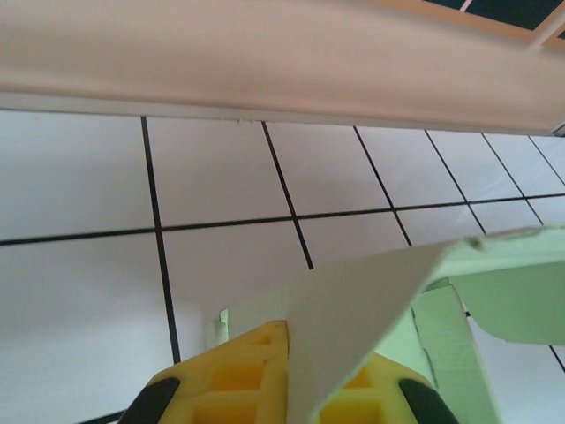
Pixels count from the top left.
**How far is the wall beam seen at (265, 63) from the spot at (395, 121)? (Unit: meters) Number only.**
0.166

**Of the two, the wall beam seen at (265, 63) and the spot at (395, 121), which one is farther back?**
spot at (395, 121)

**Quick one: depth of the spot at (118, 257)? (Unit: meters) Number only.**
0.208

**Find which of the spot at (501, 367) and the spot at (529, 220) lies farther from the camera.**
spot at (529, 220)

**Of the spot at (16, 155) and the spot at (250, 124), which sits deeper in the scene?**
spot at (250, 124)

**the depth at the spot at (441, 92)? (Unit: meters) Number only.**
0.391

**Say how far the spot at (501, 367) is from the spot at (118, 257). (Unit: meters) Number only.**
0.288

